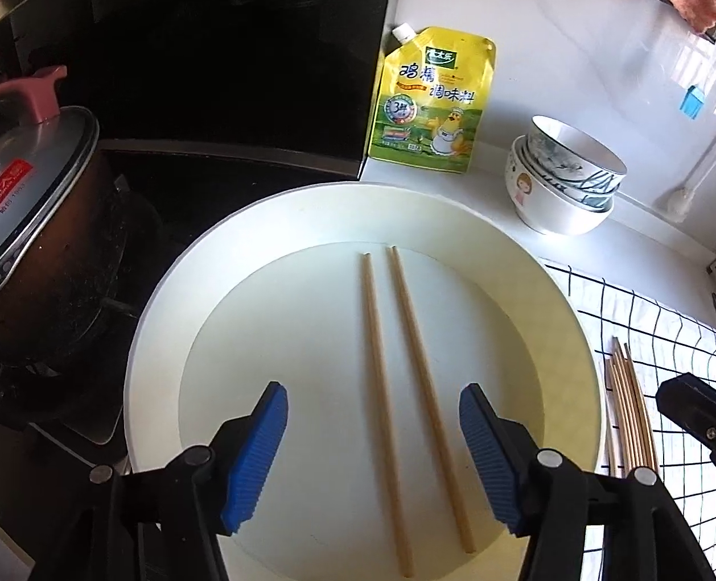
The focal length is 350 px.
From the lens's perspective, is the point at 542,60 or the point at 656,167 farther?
the point at 656,167

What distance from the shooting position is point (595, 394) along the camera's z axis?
0.586 ft

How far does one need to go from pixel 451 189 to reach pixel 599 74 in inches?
9.69

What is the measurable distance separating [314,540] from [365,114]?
36.7 centimetres

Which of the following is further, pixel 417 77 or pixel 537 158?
pixel 417 77

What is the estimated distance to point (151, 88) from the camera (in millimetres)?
319

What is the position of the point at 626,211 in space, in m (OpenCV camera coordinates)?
(0.401, -0.123, 0.401)

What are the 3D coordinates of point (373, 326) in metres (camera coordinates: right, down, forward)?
(0.011, 0.025, 0.249)

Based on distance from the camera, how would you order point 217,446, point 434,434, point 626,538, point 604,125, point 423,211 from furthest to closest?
point 604,125 > point 423,211 > point 434,434 > point 217,446 > point 626,538

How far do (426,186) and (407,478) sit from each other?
1.020 feet

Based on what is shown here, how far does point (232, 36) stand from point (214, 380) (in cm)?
32.0

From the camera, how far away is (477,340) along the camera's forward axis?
0.829 feet

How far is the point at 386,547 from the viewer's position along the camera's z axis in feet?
0.55

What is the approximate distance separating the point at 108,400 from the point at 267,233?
18.0 cm

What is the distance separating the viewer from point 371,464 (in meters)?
0.20

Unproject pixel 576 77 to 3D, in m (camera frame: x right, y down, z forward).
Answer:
(0.250, -0.253, 0.290)

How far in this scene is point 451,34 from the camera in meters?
0.30

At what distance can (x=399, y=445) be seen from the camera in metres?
0.20

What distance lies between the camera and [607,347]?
0.951 feet

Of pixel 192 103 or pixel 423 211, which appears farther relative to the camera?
pixel 192 103

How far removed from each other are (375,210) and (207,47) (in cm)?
26.0

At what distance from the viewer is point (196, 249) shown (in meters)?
0.21

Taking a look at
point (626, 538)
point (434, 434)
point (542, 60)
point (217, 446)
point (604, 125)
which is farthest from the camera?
point (604, 125)
